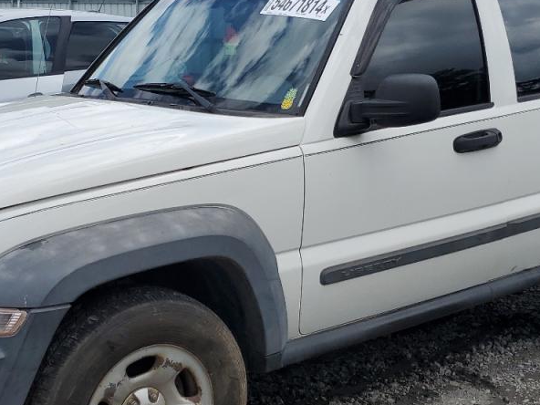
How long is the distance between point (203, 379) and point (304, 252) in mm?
639

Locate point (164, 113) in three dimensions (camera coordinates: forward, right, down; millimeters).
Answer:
(3595, -423, -355)

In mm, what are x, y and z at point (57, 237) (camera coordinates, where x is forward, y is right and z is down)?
(2810, -671, 111)

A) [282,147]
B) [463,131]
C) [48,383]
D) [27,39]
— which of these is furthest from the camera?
[27,39]

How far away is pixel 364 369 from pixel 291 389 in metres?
0.46

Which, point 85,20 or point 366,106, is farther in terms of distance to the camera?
point 85,20

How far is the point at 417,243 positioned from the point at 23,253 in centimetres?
175

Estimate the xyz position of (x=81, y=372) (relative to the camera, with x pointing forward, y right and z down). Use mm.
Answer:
(2797, -596, 538)

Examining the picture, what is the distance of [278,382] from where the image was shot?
14.5ft

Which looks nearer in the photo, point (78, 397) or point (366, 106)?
point (78, 397)

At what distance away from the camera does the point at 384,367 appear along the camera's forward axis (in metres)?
4.64

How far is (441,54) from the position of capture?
12.9 ft

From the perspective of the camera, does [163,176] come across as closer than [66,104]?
Yes

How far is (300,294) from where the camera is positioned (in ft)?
11.3

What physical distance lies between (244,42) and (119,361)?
1.55 meters

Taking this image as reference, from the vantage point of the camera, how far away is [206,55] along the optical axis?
3.89m

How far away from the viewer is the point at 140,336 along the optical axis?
9.53 feet

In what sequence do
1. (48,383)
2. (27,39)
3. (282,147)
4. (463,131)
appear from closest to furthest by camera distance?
(48,383) → (282,147) → (463,131) → (27,39)

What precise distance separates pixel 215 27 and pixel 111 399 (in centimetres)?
178

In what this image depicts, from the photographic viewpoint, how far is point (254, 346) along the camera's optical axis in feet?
11.0

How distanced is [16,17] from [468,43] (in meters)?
5.00

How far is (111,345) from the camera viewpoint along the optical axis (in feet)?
9.34

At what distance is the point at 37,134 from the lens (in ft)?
11.0
